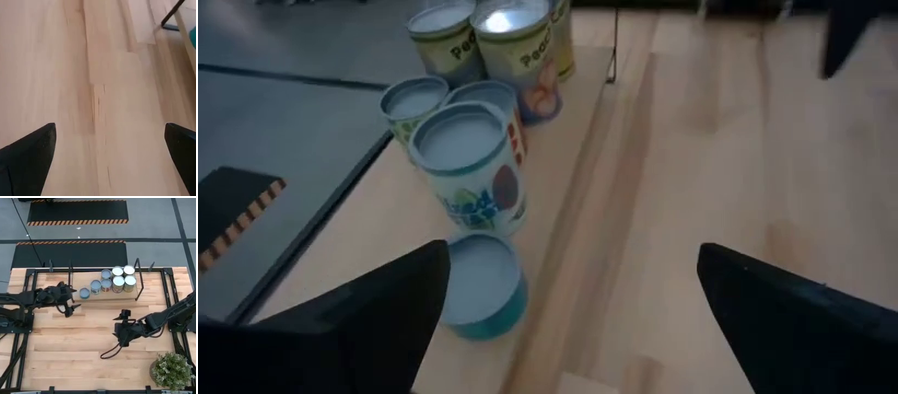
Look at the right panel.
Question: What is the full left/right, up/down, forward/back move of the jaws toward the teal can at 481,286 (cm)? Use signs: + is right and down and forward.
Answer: -5.2, 6.7, 8.6

